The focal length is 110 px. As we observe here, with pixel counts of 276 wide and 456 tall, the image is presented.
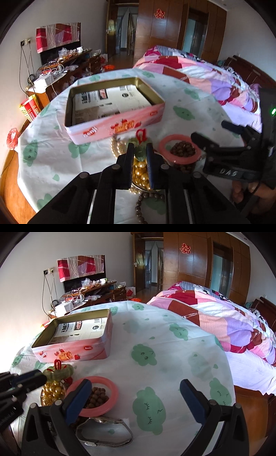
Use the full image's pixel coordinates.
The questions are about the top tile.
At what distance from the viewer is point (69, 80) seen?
3.522ft

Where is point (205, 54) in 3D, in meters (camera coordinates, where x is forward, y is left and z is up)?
(2.160, -1.879, 1.836)

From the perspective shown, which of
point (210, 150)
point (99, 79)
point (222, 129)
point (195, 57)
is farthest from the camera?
point (195, 57)

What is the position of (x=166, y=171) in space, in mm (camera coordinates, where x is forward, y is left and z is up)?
(70, -20, -38)

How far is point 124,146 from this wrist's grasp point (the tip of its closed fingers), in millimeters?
52

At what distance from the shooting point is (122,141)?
186 mm

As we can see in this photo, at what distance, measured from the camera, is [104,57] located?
7.689ft

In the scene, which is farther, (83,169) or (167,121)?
(167,121)

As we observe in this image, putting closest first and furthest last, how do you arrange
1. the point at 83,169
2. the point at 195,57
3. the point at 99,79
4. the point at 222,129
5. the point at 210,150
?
the point at 210,150 < the point at 83,169 < the point at 222,129 < the point at 99,79 < the point at 195,57

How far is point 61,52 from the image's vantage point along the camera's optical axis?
0.898 metres

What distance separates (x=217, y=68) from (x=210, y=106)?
108.3 centimetres

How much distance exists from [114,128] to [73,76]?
4.791ft

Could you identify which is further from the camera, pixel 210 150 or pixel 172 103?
pixel 172 103

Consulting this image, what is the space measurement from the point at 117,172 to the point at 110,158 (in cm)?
10.1

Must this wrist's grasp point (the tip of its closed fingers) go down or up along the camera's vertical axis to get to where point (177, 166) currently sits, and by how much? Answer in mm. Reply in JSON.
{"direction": "down", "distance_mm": 38}

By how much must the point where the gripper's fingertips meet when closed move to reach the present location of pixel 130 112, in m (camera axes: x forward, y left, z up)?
(0.047, 0.014, 0.045)

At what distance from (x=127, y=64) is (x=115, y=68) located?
1.569 feet

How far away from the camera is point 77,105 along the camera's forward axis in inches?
9.52

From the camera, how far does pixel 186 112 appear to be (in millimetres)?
261

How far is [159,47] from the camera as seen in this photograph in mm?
1377

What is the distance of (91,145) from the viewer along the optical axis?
17.5 centimetres

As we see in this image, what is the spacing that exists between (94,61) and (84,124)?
1.875 metres

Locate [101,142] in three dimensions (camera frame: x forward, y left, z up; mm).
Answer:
(181, 69, -43)

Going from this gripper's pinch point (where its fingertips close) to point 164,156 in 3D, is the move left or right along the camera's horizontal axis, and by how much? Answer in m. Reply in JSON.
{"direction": "right", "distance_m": 0.039}

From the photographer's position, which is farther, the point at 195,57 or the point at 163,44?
the point at 163,44

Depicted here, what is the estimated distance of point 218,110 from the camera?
277 mm

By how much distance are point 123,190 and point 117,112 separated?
0.167 metres
